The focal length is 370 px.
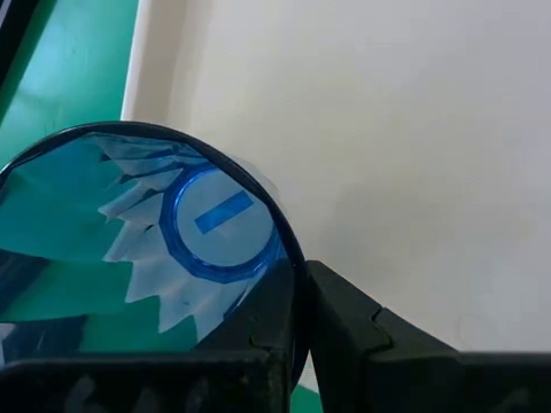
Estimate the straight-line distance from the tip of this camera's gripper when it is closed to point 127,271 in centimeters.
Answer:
6.5

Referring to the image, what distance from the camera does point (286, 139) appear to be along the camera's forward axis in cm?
22.5

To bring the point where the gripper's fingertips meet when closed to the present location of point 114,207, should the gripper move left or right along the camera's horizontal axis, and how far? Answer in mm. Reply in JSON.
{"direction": "left", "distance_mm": 64}

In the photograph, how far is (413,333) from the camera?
2.55 inches

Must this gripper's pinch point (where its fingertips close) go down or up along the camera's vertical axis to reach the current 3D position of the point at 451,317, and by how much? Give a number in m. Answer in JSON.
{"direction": "down", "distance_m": 0.041}

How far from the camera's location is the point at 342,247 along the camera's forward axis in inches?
8.64

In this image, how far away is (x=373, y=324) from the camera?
6.7 centimetres

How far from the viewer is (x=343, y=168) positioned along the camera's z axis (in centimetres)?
21.6

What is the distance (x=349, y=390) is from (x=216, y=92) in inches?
8.13

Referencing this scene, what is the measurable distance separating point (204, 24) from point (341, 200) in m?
0.139

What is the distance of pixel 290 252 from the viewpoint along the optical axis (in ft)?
0.344

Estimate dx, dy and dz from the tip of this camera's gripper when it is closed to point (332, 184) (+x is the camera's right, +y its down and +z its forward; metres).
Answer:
(0.026, -0.033, 0.110)

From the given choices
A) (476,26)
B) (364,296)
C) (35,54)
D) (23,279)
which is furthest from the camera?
(35,54)

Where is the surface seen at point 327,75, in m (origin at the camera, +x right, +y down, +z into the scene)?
(0.029, -0.074, 0.212)

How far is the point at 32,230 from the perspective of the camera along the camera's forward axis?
11.9cm

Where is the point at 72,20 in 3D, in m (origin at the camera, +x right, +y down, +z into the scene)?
(-0.148, -0.136, 0.266)

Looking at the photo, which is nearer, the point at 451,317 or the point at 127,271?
the point at 127,271

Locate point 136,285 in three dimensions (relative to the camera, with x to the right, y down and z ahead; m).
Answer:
(-0.051, 0.029, 0.133)

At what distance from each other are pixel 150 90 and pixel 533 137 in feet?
0.717

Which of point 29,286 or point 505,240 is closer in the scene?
point 29,286

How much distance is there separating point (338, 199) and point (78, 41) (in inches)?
8.63

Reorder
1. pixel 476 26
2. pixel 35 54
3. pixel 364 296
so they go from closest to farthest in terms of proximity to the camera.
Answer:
1. pixel 364 296
2. pixel 476 26
3. pixel 35 54

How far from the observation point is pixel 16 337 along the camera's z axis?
11.4 cm

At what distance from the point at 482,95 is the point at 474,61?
0.057ft

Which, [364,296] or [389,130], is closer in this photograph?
[364,296]

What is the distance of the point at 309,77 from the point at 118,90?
0.458ft

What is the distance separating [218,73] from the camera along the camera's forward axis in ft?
0.765
